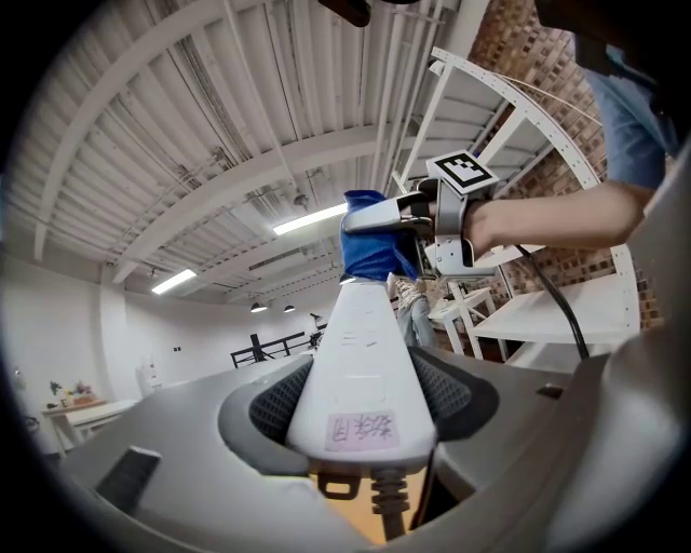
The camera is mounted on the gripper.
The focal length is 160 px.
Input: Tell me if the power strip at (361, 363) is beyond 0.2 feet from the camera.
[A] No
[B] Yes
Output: [B] Yes
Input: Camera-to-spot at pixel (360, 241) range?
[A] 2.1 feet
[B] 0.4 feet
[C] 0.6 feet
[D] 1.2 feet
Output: [C] 0.6 feet
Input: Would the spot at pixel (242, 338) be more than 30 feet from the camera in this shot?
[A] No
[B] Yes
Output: [A] No
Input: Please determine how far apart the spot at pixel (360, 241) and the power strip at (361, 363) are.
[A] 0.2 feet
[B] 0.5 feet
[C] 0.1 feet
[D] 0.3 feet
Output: [B] 0.5 feet
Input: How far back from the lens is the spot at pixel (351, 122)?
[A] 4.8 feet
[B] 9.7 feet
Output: [A] 4.8 feet
